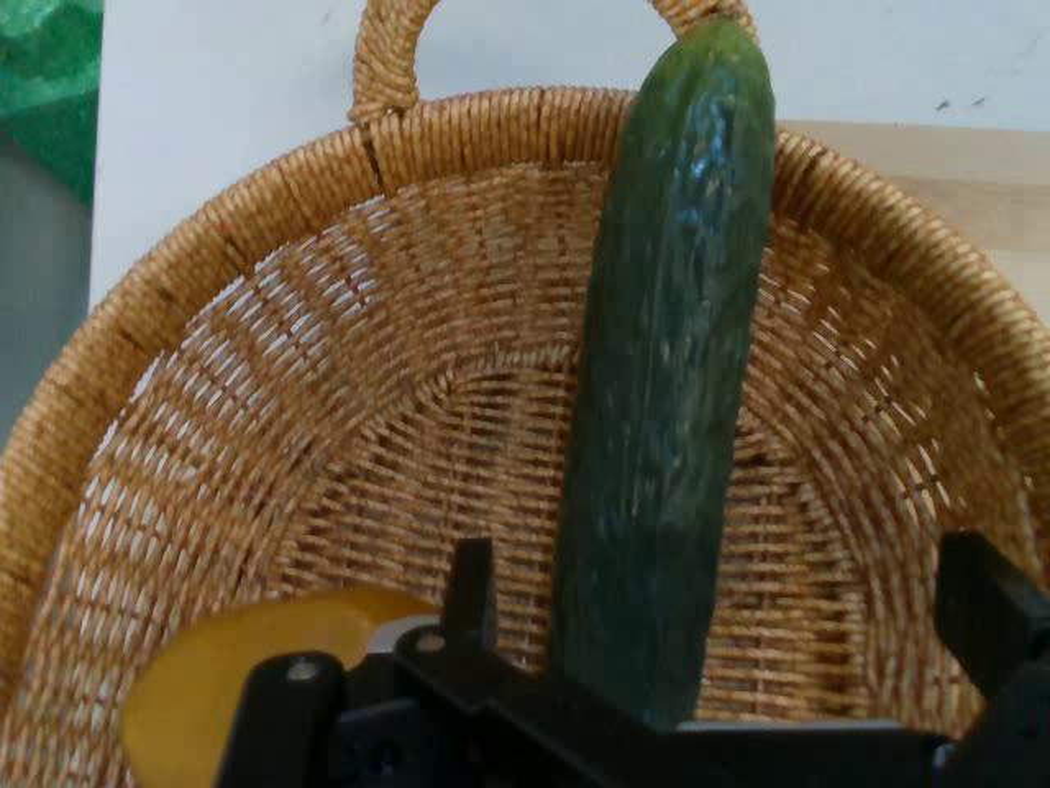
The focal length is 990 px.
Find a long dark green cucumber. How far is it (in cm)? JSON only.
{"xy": [665, 396], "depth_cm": 21.8}
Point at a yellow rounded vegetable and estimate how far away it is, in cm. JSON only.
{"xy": [222, 691], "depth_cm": 22.9}
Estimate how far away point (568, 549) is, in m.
0.23
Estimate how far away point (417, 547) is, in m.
0.29
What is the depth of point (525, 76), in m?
0.39
